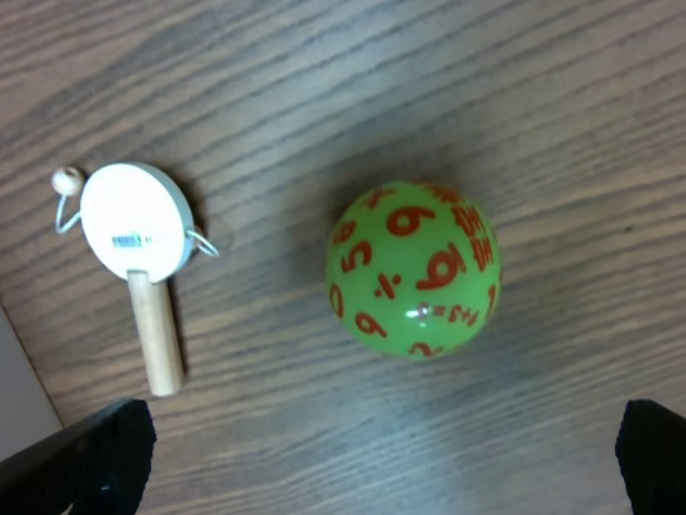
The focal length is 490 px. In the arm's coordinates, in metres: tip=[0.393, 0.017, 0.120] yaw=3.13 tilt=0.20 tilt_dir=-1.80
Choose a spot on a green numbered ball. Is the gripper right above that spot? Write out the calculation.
Green numbered ball: pixel (414, 251)
Where the gripper would land: (369, 310)
Offset right in the picture ≈ 0.014 m
Offset up in the picture ≈ 0.020 m
Picture right, in the arm's axes = (cos(yaw), sin(yaw)) = (cos(3.13), sin(3.13)) = (-1.000, 0.012)
Picture up, in the arm's axes = (-sin(yaw), cos(yaw)) = (-0.012, -1.000)
Move = offset right * picture right + offset up * picture up = 0.014 * (-1.000, 0.012) + 0.020 * (-0.012, -1.000) = (-0.014, -0.020) m
New position = tip + move = (0.393, 0.017) + (-0.014, -0.020) = (0.379, -0.003) m
Distance to move = sqrt((-0.014)^2 + (-0.020)^2) = 0.024 m
Lined up (within 0.02 m)? 0.024 >= 0.02, so no
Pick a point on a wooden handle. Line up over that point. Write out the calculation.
Wooden handle: pixel (148, 295)
Where the gripper would land: (369, 310)
Offset right in the picture ≈ -0.092 m
Offset up in the picture ≈ -0.012 m (measured parallel to the ground, though from here the point appears above the landing spot)
Picture right, in the arm's axes = (cos(yaw), sin(yaw)) = (cos(3.13), sin(3.13)) = (-1.000, 0.012)
Picture up, in the arm's axes = (-sin(yaw), cos(yaw)) = (-0.012, -1.000)
Move = offset right * picture right + offset up * picture up = -0.092 * (-1.000, 0.012) + (-0.012) * (-0.012, -1.000) = (0.092, 0.011) m
New position = tip + move = (0.393, 0.017) + (0.092, 0.011) = (0.485, 0.028) m
Distance to move = sqrt(0.092^2 + 0.011^2) = 0.093 m
Lined up before moving (within 0.02 m)? 0.093 >= 0.02, so no
